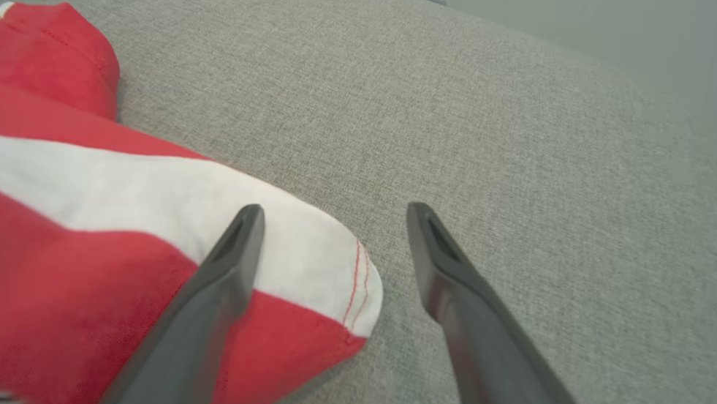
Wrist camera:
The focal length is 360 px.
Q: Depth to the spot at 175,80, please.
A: about 16.7 centimeters
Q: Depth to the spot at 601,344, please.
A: about 14.1 centimeters
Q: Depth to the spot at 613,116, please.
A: about 23.2 centimeters
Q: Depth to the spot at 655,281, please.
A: about 16.3 centimeters
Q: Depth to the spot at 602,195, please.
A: about 18.6 centimeters
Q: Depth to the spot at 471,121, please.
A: about 19.6 centimeters
